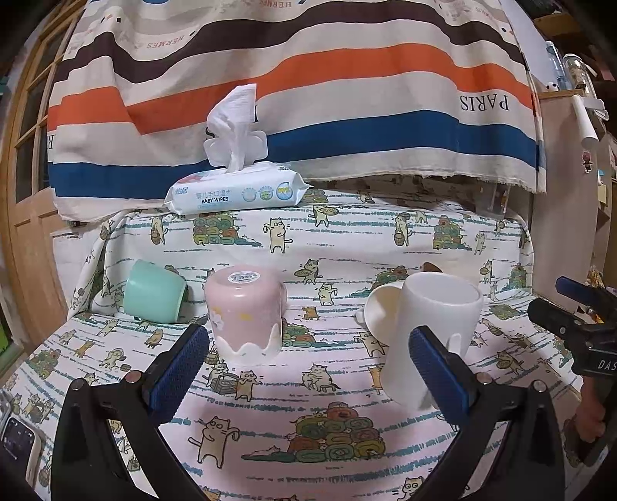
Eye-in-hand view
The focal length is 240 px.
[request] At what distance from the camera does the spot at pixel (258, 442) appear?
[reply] Roughly 143mm
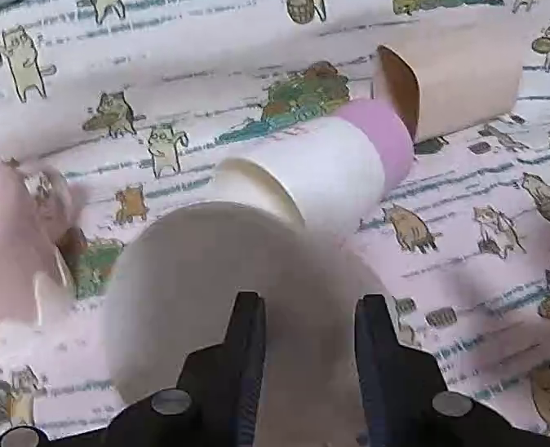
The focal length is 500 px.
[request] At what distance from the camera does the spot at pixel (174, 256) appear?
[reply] Roughly 144mm
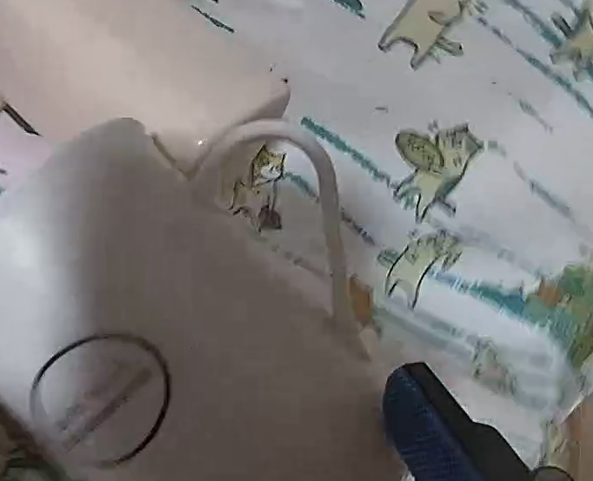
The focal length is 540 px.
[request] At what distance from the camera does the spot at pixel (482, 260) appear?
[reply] Roughly 285mm
